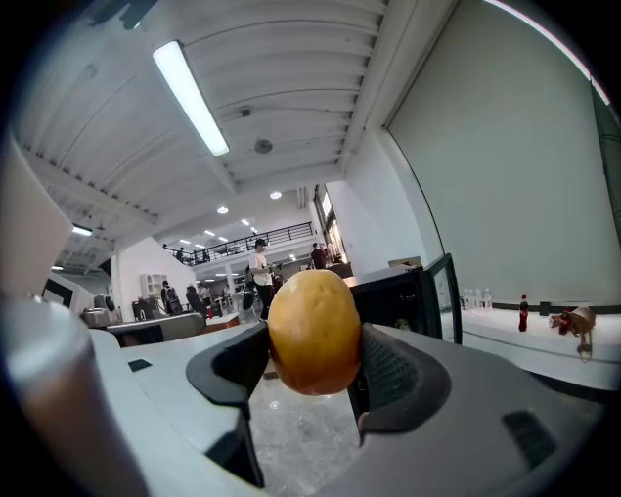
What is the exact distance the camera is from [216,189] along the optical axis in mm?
2536

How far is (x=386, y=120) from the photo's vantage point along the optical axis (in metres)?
1.502

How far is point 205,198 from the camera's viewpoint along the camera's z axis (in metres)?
2.545

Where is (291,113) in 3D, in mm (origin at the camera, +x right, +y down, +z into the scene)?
(-246, -1750, 1544)

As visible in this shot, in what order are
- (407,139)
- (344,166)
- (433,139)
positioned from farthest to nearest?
(344,166) → (407,139) → (433,139)

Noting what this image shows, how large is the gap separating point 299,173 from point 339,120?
3.933ft

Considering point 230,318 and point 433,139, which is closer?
point 433,139

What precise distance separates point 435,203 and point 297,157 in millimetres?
2228

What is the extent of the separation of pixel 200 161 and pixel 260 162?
3.163 ft

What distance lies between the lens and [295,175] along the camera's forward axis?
8.838 feet

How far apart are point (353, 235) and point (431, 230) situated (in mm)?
1906

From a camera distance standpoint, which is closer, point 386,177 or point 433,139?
point 433,139

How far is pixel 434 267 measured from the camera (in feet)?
1.487

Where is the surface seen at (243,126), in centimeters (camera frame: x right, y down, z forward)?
(-86.5, -158.3, 152.5)

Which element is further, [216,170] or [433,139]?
[216,170]

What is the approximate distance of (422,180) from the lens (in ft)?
4.450

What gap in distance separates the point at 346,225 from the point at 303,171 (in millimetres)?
1575

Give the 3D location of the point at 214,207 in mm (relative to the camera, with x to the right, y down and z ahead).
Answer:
(-1880, -802, 2581)

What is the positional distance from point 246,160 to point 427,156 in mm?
2507

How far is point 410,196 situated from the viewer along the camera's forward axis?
55.05 inches

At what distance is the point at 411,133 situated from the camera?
4.136ft

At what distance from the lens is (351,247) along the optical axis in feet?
11.511

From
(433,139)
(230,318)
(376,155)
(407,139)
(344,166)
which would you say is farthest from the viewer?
(344,166)
